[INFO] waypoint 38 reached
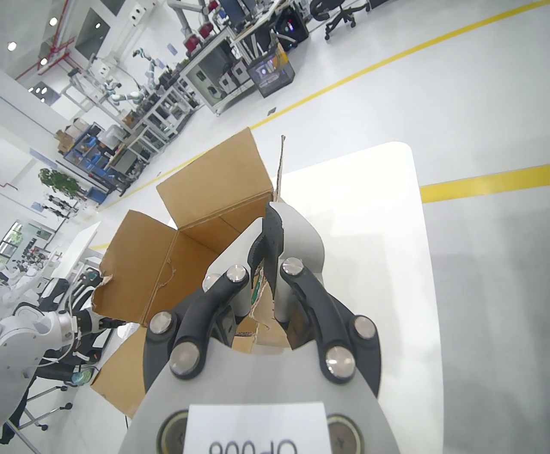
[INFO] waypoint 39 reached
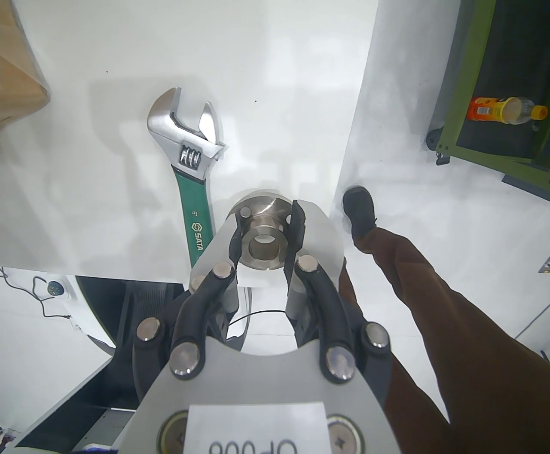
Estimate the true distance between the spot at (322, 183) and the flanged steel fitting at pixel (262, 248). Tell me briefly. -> I'd say 0.06 m.
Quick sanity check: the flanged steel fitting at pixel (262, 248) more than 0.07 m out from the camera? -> Yes.
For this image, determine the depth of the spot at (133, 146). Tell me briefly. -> Around 0.13 m.
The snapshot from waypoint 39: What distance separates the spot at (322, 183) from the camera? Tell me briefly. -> Looks like 0.14 m.
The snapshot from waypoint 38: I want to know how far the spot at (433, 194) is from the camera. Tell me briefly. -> 0.94 m from the camera.
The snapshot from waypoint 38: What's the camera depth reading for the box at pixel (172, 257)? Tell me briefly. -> About 0.50 m from the camera.
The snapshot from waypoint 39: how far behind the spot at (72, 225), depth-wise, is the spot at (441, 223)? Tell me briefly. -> 0.71 m farther.
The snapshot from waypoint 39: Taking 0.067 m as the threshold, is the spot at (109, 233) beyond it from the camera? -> Yes.
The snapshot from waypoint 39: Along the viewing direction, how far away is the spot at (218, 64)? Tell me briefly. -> About 0.11 m from the camera.
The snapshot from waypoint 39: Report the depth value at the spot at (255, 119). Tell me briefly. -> It's 0.12 m away.
